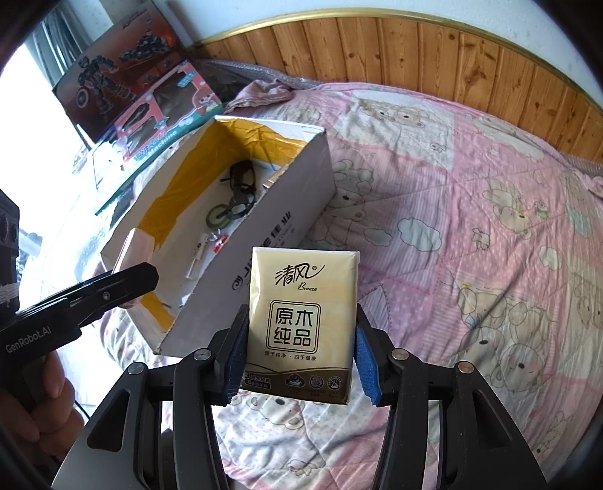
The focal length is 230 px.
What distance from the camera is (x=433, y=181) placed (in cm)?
31.8

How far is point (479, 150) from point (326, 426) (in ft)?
1.730

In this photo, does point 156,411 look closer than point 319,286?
Yes

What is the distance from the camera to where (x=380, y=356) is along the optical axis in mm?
76

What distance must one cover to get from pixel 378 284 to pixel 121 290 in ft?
0.869

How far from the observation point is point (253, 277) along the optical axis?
0.110 m

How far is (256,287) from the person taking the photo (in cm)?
10.7

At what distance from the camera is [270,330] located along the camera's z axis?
0.100 meters

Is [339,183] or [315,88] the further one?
[315,88]

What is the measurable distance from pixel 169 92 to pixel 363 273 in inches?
28.16

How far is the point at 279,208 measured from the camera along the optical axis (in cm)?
24.2

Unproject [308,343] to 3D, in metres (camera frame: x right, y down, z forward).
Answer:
(0.004, 0.041, 0.097)

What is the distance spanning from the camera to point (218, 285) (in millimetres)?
209

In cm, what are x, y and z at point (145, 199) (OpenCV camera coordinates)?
(-24.4, -8.0, 30.7)

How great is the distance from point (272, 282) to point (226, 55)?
786 mm

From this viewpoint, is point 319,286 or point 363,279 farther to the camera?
point 363,279

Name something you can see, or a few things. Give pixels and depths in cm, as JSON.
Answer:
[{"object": "pink quilted bed", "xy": [452, 211], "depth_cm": 28.9}]

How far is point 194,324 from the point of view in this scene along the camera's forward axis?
19.7 centimetres
